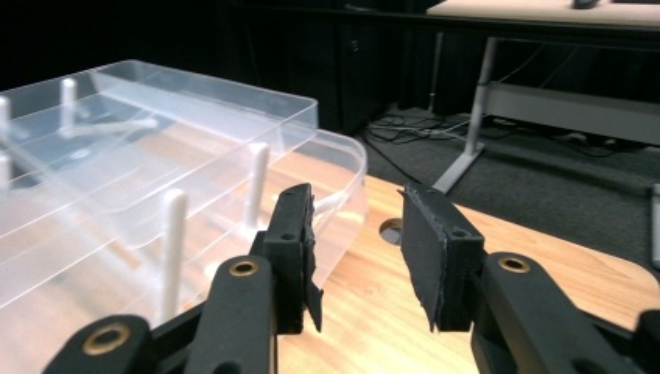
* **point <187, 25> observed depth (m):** 1.32
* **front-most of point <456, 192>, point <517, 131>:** point <456, 192>
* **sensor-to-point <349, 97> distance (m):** 1.71
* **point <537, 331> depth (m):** 0.05
